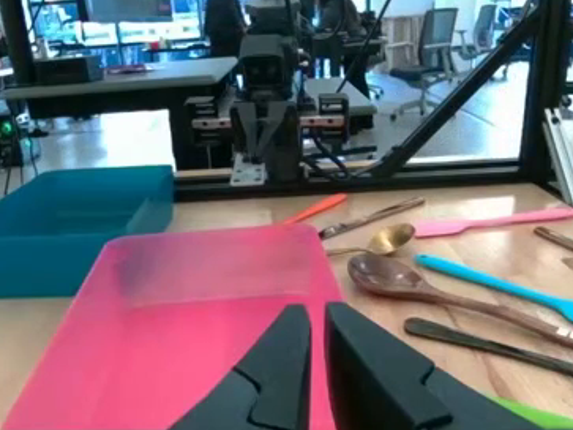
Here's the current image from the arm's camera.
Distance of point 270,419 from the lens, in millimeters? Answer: 59 millimeters.
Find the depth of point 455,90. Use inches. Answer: 28.8 inches.
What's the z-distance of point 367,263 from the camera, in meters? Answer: 0.496 meters.
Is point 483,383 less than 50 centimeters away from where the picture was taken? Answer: Yes.
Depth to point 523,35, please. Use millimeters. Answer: 696 millimeters.
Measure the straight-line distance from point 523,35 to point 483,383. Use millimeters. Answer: 522 millimeters.
